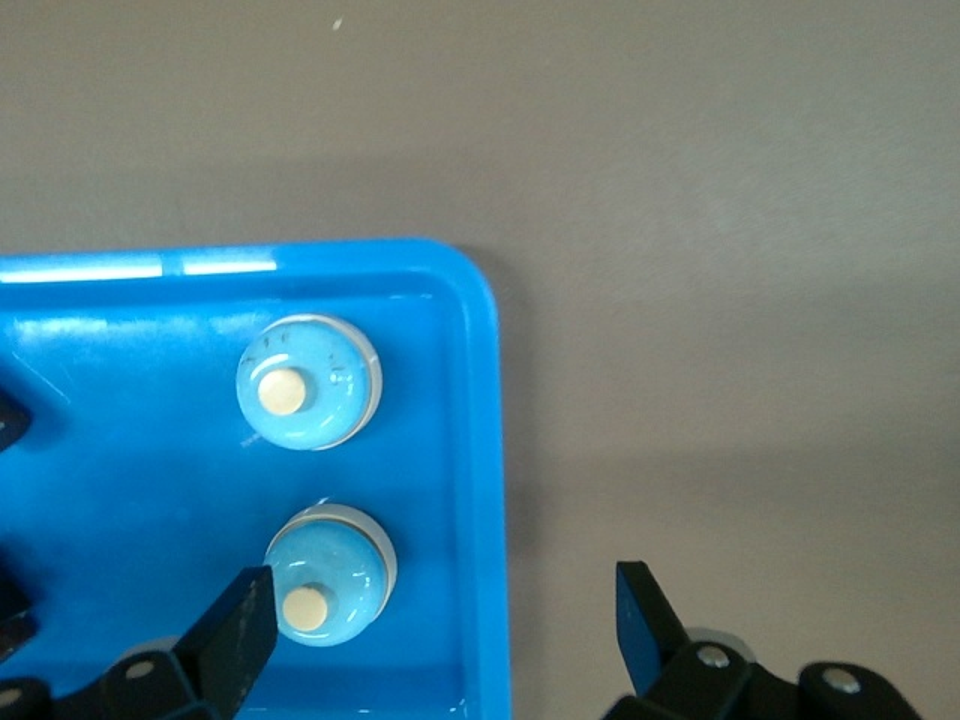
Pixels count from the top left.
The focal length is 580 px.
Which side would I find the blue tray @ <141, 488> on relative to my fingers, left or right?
left
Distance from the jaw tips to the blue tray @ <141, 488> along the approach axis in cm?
13.0
